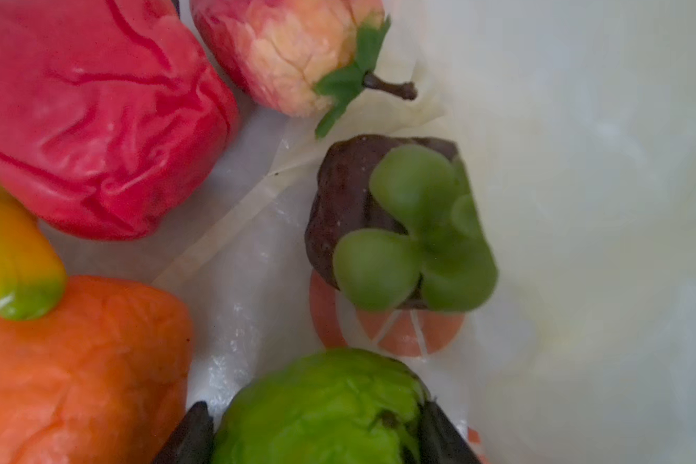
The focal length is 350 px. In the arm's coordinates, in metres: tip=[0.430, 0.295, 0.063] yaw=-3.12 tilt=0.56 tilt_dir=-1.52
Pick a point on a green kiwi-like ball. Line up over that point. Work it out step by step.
Green kiwi-like ball: pixel (317, 434)
Where the gripper would land: (322, 416)
Gap right in the image ≈ -0.001 m
Gap up in the image ≈ 0.008 m (as if seen from straight overhead; perspective puts the point's pixel below the landing spot)
Image right, in the arm's axes = (cos(yaw), sin(yaw)) = (cos(-3.12), sin(-3.12)) = (-1.000, -0.022)
Image up, in the arm's axes = (-sin(yaw), cos(yaw)) = (0.022, -1.000)
Move = gap right * image right + gap up * image up = -0.001 * (-1.000, -0.022) + 0.008 * (0.022, -1.000) = (0.001, -0.008) m
Goal = tip + move = (0.430, 0.295) + (0.001, -0.008) = (0.431, 0.287) m
Length of the move = sqrt(0.001^2 + (-0.008)^2) = 0.008 m
Lined up before the move (within 0.02 m)? 0.008 < 0.02, so yes
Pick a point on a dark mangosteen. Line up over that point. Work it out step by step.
Dark mangosteen: pixel (349, 199)
Where the gripper would land: (322, 416)
Gap right in the image ≈ 0.007 m
Gap up in the image ≈ 0.054 m
Image right, in the arm's axes = (cos(yaw), sin(yaw)) = (cos(-3.12), sin(-3.12)) = (-1.000, -0.022)
Image up, in the arm's axes = (-sin(yaw), cos(yaw)) = (0.022, -1.000)
Move = gap right * image right + gap up * image up = 0.007 * (-1.000, -0.022) + 0.054 * (0.022, -1.000) = (-0.006, -0.054) m
Goal = tip + move = (0.430, 0.295) + (-0.006, -0.054) = (0.424, 0.241) m
Length of the move = sqrt((-0.006)^2 + (-0.054)^2) = 0.054 m
Lined up before the move (within 0.02 m)? 0.054 >= 0.02, so no
